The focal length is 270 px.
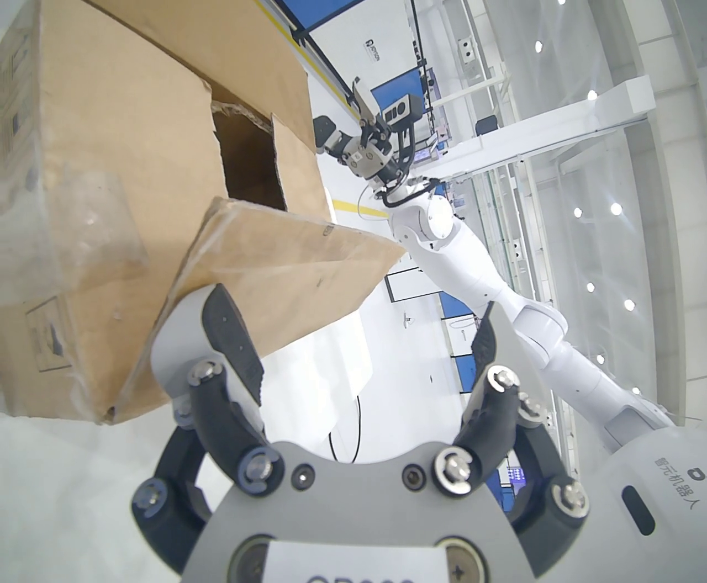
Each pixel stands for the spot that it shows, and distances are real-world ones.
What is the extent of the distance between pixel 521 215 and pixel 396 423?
5108mm

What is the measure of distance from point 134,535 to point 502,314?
1.176ft

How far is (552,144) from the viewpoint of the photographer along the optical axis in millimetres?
4093

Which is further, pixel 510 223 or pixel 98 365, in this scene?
pixel 510 223

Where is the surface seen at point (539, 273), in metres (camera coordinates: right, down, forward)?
(3.919, -0.408, 5.574)

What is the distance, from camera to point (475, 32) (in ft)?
15.495

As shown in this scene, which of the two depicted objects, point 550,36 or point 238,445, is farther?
point 550,36

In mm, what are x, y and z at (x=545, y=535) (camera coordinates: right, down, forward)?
(43, 56, 55)

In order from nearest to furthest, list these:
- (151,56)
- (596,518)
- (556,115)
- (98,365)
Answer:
(98,365)
(151,56)
(596,518)
(556,115)

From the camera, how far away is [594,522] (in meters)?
0.312

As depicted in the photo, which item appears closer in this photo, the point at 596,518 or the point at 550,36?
the point at 596,518

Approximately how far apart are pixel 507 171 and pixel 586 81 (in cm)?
192.4

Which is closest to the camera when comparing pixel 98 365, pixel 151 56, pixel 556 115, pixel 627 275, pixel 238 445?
pixel 238 445

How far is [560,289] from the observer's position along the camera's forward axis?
5446 millimetres

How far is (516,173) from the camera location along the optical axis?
5.477m

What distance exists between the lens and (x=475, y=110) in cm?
535.3

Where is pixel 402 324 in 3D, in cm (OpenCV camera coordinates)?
(59.5, 43.3, 348.3)

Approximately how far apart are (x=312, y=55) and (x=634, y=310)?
21.581ft

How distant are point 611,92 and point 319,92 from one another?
432.1 cm

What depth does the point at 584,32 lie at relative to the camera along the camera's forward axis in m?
3.767

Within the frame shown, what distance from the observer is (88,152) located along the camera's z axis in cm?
12.5

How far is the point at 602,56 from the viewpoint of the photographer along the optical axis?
3.644 m

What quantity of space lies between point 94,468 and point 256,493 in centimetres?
27.4
